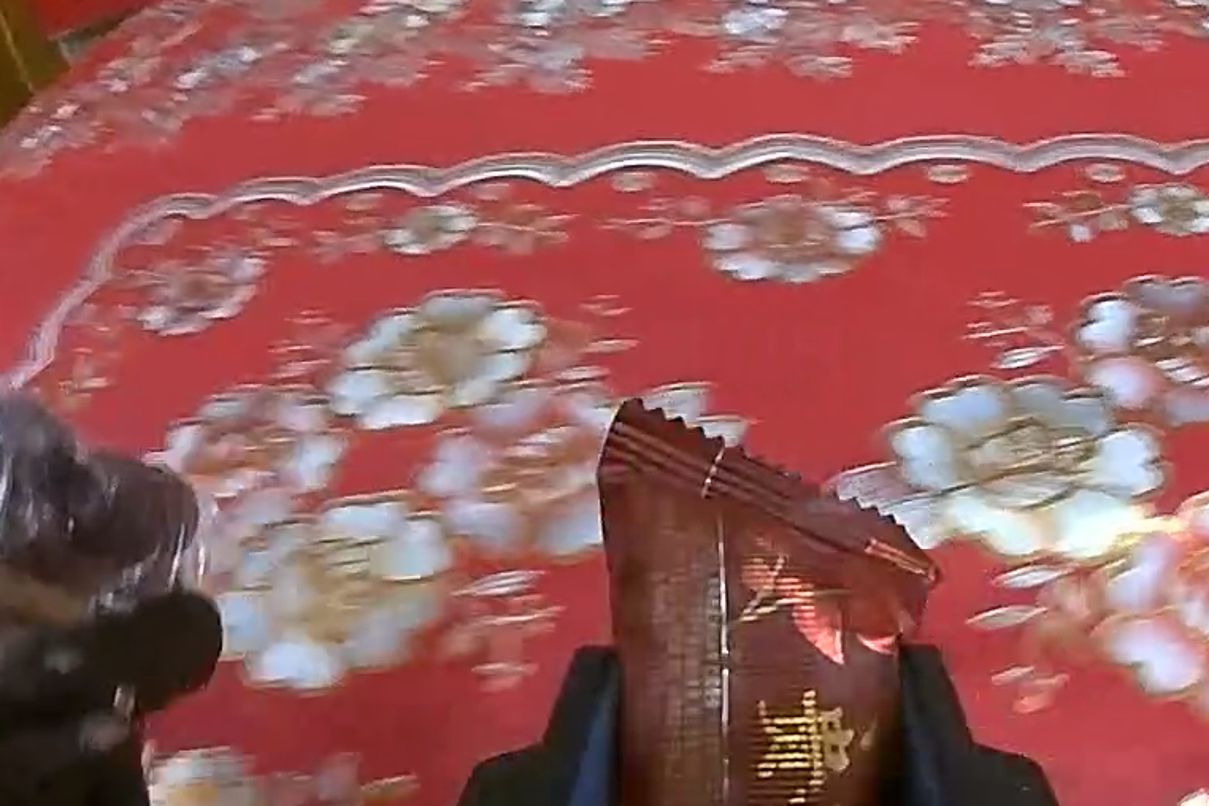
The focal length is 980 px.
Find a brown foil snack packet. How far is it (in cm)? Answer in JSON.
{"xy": [770, 602], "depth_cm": 10.4}
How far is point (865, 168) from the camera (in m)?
0.303
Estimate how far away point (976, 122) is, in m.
0.316
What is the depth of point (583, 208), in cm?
30.3
